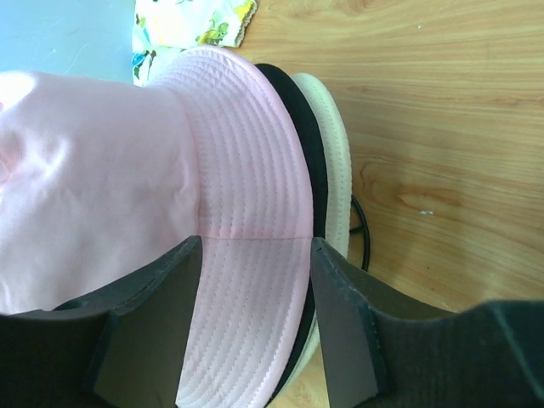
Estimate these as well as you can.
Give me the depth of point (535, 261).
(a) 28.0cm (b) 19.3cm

b

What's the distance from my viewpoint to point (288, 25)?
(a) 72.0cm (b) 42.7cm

b

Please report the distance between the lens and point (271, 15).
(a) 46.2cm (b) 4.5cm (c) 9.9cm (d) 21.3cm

a

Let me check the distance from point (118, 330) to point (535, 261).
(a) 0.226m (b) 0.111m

a

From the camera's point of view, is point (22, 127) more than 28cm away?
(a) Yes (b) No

b

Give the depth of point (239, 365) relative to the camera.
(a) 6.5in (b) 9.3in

a

